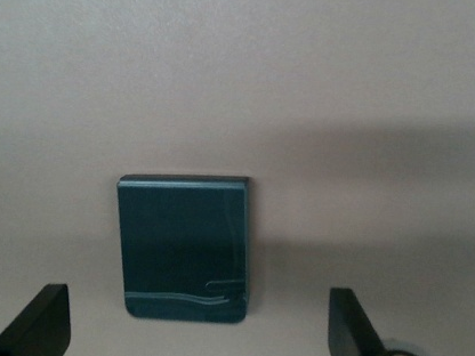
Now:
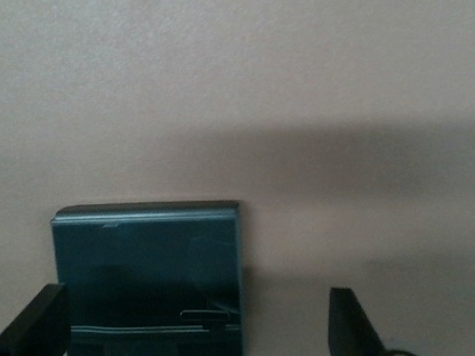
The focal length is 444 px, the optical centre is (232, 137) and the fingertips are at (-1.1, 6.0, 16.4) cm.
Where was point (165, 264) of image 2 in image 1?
[193, 220]
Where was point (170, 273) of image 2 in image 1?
[196, 227]
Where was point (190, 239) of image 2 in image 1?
[209, 203]
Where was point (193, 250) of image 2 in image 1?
[213, 211]
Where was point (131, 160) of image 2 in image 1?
[168, 141]
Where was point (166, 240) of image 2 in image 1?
[194, 202]
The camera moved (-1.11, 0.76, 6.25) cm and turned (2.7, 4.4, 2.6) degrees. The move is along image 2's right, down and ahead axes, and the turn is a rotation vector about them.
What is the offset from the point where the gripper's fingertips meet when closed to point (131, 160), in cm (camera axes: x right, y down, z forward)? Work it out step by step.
Same point in image 1: (168, 141)
Lens distortion: small
With the camera's turn undone = (168, 141) rotated by (-2.7, -4.4, -2.6) degrees = (133, 166)
Shift in y = 166 - 160 = 6 px, too small to triangulate
Estimated depth ≈ 17.8 cm
Right of the camera = (x - centre x) · depth / focal length = (131 - 232) · 17.8 / 444 = -4.0 cm
Down from the camera = (y - centre y) · depth / focal length = (160 - 137) · 17.8 / 444 = 0.9 cm
Offset = (right, down, depth) - fingertips = (-4.0, 0.9, 17.8) - (-1.1, 6.0, 16.4) = (-2.9, -5.1, 1.4) cm
Would the fingertips close on that exact spot? no
